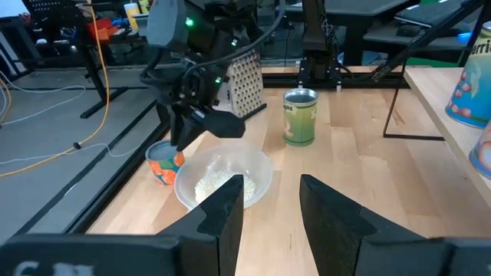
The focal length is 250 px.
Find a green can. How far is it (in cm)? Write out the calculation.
Pixel: (299, 96)
Endpoints: (300, 88), (300, 146)
Apparent span = 146 - 88 = 58 px
Physical span ≈ 11.7 cm
Distance = focal length × physical span / apparent span = 250 × 11.7 / 58 = 50.4 cm
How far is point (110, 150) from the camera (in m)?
2.106
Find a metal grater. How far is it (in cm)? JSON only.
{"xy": [241, 92], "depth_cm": 58.5}
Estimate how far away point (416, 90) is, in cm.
36.7
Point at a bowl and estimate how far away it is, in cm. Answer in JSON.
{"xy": [239, 158], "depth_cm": 45.7}
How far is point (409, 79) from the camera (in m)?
0.401
